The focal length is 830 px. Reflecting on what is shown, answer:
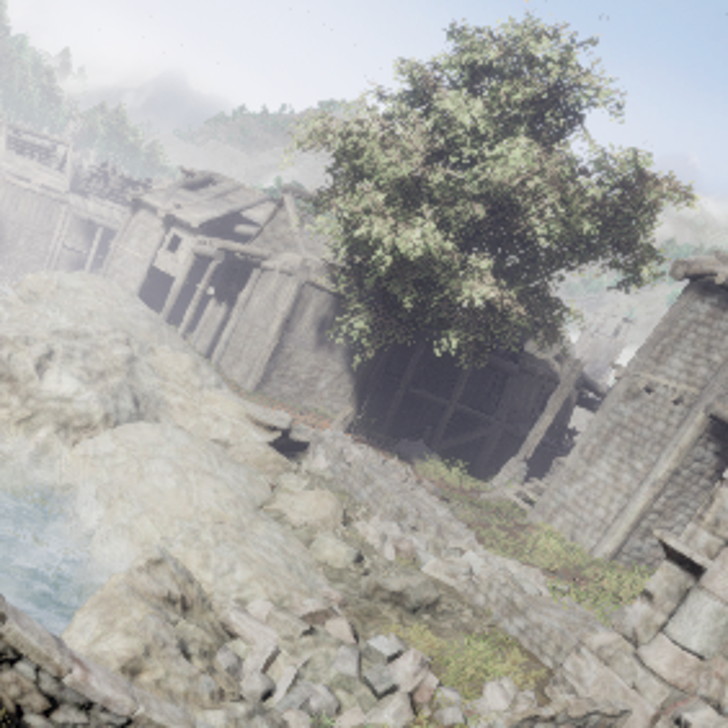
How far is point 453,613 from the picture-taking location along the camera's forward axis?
1417cm

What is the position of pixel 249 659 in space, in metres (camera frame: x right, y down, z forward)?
(-1.56, 4.08, 10.79)

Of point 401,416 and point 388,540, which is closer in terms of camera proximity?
point 388,540

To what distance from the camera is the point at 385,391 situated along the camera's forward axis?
36233mm

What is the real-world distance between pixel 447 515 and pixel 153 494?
25.2 feet

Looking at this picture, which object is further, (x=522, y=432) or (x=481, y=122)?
(x=522, y=432)

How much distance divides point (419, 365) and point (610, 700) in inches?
1026

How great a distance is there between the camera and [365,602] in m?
13.5

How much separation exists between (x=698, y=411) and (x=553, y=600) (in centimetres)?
771

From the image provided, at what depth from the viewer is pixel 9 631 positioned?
541 cm

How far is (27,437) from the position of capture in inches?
683

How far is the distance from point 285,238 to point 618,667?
28.0m

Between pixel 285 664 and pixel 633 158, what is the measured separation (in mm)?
18174

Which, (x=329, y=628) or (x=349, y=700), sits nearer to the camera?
(x=349, y=700)

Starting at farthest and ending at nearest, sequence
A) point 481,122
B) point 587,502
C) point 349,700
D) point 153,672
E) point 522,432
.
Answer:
1. point 522,432
2. point 481,122
3. point 587,502
4. point 349,700
5. point 153,672

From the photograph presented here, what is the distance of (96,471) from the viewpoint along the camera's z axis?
55.6 ft

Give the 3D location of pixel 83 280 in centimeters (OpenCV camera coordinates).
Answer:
(-1158, -337, 3355)

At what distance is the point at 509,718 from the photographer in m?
10.2

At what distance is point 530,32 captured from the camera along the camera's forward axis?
89.1ft

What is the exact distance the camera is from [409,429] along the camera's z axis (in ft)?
121

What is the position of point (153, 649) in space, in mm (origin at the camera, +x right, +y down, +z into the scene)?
(-2428, 3320, 8966)

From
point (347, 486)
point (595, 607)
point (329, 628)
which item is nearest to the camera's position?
point (329, 628)

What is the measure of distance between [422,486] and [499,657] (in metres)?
11.1
